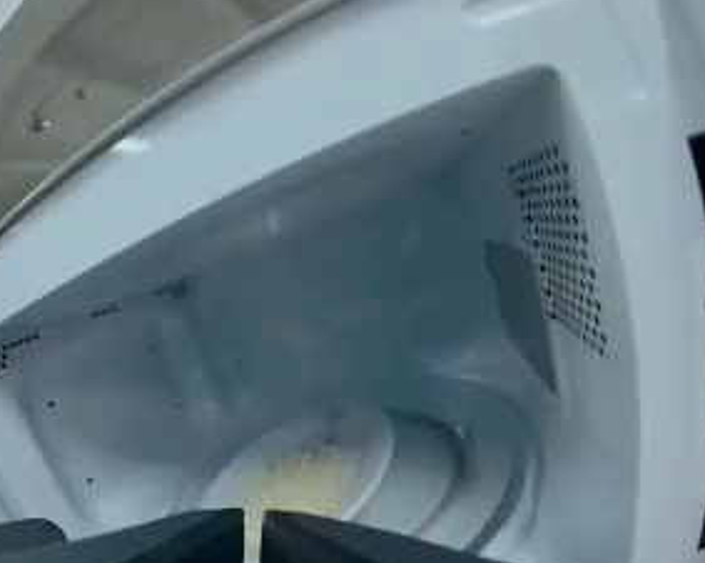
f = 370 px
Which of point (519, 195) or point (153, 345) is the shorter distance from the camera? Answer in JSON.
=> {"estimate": "point (519, 195)"}
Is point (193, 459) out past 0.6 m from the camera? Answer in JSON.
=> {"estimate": false}
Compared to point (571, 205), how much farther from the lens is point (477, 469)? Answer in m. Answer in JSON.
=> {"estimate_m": 0.105}
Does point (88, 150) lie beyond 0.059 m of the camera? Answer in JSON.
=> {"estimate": true}
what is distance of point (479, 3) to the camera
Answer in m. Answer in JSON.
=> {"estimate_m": 0.077}
